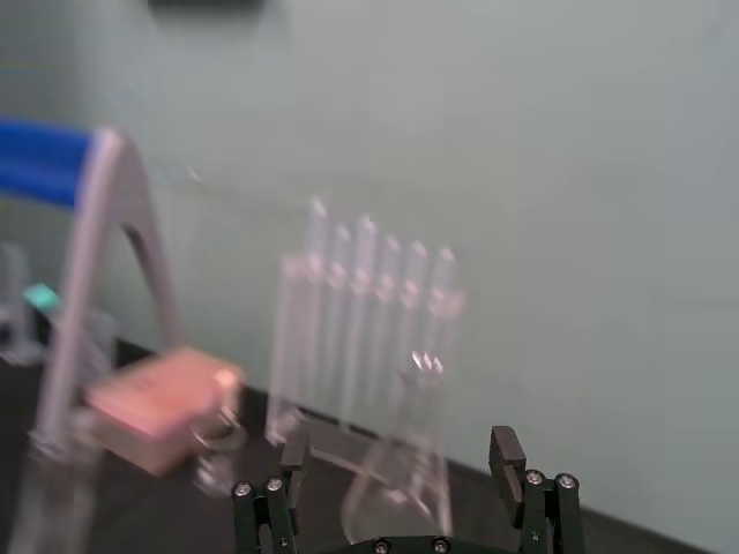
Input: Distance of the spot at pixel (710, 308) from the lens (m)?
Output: around 0.563 m
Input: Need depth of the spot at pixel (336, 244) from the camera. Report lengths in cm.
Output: around 39.9 cm
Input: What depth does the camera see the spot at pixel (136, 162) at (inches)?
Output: around 15.7 in
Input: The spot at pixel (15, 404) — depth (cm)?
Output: around 44.8 cm
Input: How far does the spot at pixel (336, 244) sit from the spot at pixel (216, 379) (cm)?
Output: around 18.5 cm
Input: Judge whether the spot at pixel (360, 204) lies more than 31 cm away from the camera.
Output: yes
